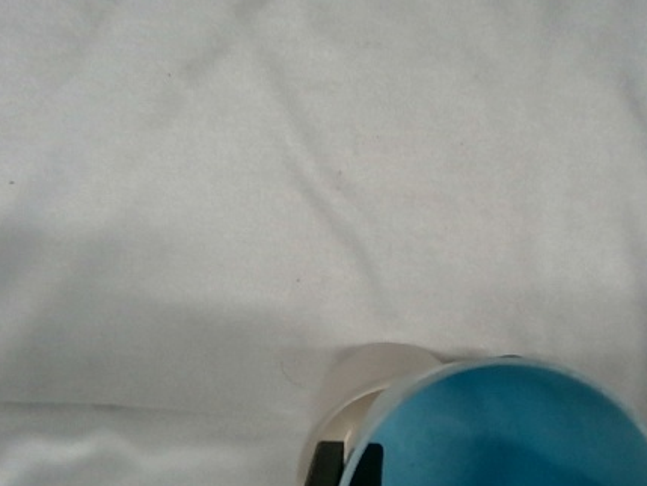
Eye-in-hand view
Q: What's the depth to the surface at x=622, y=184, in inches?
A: 12.6 in
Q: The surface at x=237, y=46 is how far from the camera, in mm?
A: 325 mm
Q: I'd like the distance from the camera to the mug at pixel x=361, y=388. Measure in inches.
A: 12.3 in
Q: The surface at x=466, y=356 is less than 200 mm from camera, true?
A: no
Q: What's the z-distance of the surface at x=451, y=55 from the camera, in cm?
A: 32.0 cm
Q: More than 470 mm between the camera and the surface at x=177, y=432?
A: no
